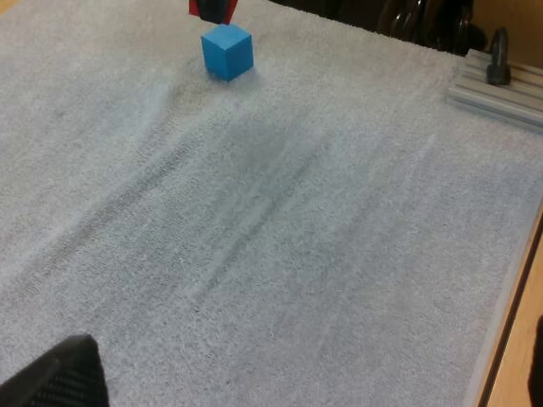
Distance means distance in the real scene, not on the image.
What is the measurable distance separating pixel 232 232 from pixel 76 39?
1.265 ft

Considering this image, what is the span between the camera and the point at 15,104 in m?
0.666

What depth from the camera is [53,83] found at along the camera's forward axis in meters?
0.687

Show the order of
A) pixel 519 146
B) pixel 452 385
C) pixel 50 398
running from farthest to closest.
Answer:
pixel 519 146, pixel 452 385, pixel 50 398

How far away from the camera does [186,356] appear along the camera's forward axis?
44.4 centimetres

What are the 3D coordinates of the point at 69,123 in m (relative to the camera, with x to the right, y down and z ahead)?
(-0.219, -0.087, 0.638)

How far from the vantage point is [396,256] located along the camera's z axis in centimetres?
49.4

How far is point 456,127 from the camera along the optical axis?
1.958ft

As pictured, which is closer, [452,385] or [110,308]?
[452,385]

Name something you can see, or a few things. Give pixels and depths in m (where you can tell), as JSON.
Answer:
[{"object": "red cube", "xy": [232, 7]}, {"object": "blue cube", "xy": [228, 52], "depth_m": 0.651}]

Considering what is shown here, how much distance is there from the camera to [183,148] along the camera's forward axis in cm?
60.1

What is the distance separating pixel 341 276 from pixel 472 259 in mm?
112

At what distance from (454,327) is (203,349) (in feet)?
0.642

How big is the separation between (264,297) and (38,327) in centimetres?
18.3

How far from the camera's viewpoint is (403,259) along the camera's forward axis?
0.490 meters

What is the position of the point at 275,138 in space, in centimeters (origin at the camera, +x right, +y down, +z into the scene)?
(0.4, -6.8, 60.2)

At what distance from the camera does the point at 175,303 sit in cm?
47.7

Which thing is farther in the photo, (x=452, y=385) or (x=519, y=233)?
(x=519, y=233)
